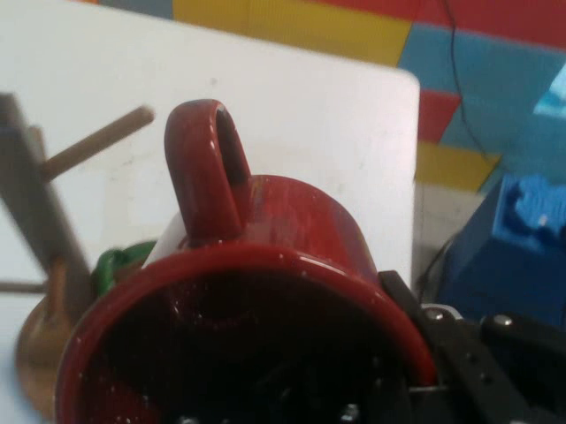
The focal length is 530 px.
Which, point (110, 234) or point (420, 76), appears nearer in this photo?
point (110, 234)

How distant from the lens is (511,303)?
104.5 centimetres

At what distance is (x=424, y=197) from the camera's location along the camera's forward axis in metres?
1.367

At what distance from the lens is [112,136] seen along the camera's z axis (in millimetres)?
248

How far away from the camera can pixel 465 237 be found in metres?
1.101

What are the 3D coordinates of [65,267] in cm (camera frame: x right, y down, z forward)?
(-12.5, 3.2, 30.9)

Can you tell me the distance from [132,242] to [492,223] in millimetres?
656

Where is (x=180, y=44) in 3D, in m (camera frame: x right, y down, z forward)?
(-0.137, -0.223, 0.717)

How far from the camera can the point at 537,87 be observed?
103.4 cm

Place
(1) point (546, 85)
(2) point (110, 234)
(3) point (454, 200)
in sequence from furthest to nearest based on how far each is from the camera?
(3) point (454, 200), (1) point (546, 85), (2) point (110, 234)

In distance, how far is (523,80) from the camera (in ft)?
3.373

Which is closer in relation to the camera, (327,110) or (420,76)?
(327,110)

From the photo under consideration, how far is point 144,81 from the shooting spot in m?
0.674

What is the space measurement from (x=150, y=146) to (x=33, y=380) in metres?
0.281

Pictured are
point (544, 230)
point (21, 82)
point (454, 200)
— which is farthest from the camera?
point (454, 200)

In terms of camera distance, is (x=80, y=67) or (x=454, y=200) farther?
(x=454, y=200)

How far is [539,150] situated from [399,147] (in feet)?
2.148

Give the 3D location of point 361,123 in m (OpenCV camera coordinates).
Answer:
(0.099, -0.112, 0.680)

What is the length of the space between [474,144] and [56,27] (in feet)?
2.911

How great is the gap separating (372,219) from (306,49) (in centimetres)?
55.5

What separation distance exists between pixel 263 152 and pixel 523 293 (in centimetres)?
63.8

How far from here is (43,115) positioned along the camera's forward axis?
627 mm

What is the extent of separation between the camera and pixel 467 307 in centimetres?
112.9
